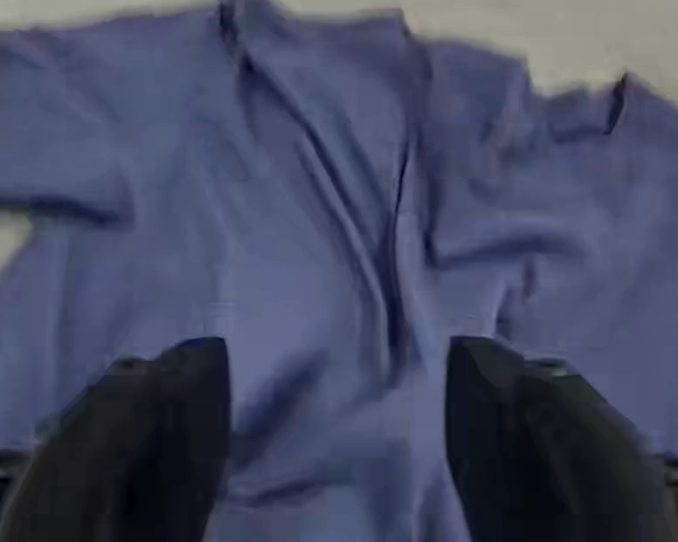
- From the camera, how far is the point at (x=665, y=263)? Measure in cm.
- 23 centimeters
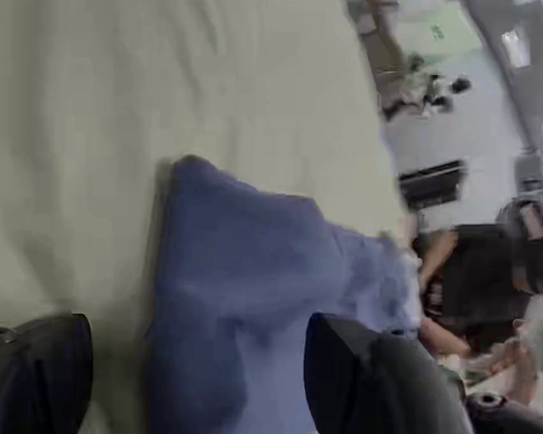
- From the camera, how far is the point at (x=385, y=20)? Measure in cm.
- 192 centimeters
